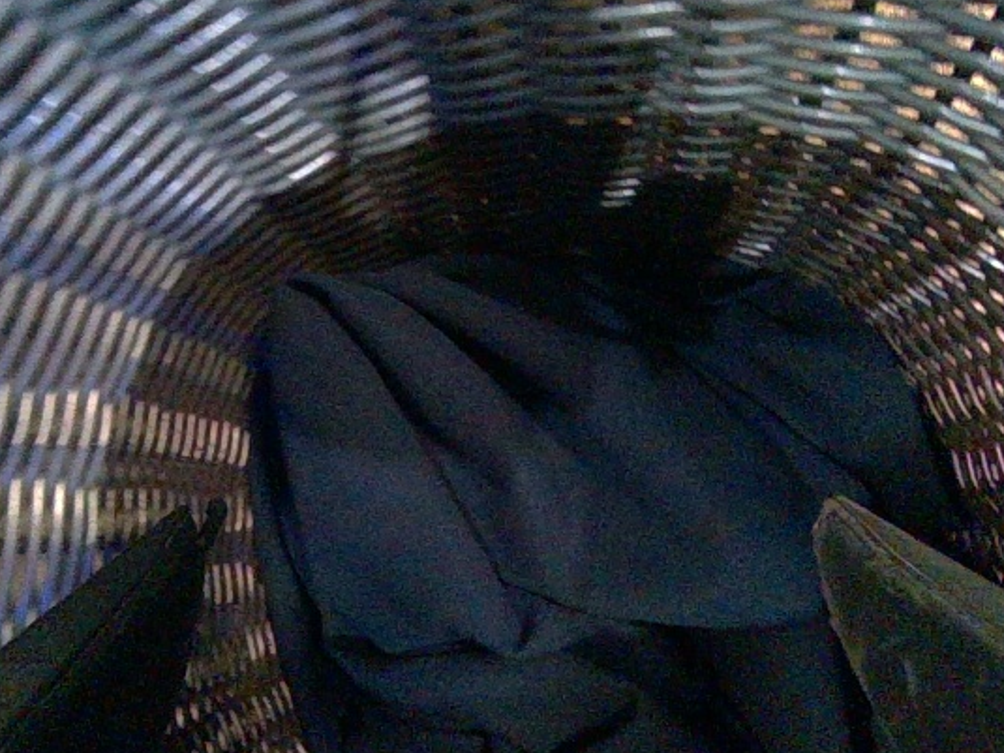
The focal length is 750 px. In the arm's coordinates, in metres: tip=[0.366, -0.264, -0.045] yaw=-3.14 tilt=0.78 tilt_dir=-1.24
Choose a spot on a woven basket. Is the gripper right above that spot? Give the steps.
Woven basket: pixel (36, 269)
Where the gripper would land: (597, 516)
Gap right in the image ≈ -0.133 m
Gap up in the image ≈ 0.062 m
Image right, in the arm's axes = (cos(yaw), sin(yaw)) = (cos(-3.14), sin(-3.14)) = (-1.000, -0.002)
Image up, in the arm's axes = (-sin(yaw), cos(yaw)) = (0.002, -1.000)
Move = gap right * image right + gap up * image up = -0.133 * (-1.000, -0.002) + 0.062 * (0.002, -1.000) = (0.133, -0.062) m
Goal = tip + move = (0.366, -0.264) + (0.133, -0.062) = (0.499, -0.326) m
Length of the move = sqrt(0.133^2 + (-0.062)^2) = 0.147 m
Lined up (within 0.02 m)? 0.147 >= 0.02, so no
